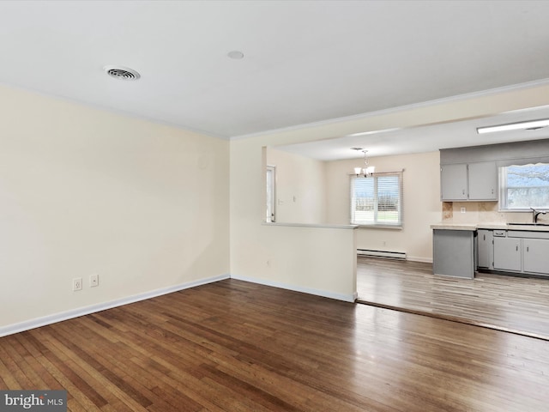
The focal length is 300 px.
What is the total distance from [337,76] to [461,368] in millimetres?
2682

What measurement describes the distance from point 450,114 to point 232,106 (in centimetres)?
250

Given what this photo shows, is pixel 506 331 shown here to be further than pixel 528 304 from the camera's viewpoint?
No

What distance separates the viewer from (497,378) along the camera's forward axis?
2.21m

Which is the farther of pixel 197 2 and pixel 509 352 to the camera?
pixel 509 352

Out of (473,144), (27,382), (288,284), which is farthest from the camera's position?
(473,144)

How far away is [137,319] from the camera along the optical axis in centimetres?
335

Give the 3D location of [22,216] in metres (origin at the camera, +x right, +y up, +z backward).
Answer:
(-2.58, -0.11, -3.04)

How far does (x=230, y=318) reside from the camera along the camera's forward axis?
3.39 meters

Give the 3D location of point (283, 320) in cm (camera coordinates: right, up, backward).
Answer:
(10, -128, -333)

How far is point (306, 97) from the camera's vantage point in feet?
10.9

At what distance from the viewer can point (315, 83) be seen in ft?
9.73

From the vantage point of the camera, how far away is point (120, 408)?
6.17 feet

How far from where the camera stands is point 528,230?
523 cm

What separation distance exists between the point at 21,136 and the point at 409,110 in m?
4.25

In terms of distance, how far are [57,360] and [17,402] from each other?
527 mm

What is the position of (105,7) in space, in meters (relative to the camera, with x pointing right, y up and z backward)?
(-1.04, 1.21, -1.82)

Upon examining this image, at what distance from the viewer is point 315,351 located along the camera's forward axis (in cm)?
261

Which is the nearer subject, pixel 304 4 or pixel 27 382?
pixel 304 4

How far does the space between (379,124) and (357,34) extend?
6.02 ft

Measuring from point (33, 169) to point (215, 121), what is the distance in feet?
7.24

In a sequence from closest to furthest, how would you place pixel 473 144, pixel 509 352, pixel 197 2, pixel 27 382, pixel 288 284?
pixel 197 2
pixel 27 382
pixel 509 352
pixel 288 284
pixel 473 144

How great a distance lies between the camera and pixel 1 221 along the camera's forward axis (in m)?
2.92
